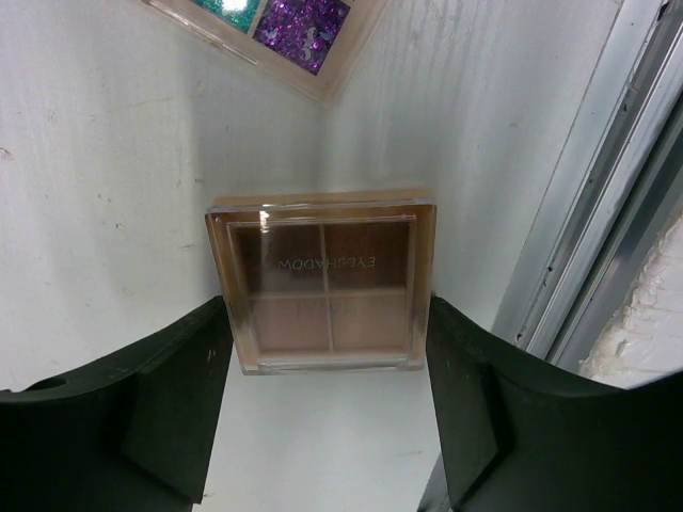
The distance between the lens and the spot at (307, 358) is 150 mm.
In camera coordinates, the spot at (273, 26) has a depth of 101 mm.
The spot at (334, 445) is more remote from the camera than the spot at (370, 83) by 81 mm.
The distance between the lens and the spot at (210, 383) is 123 mm.
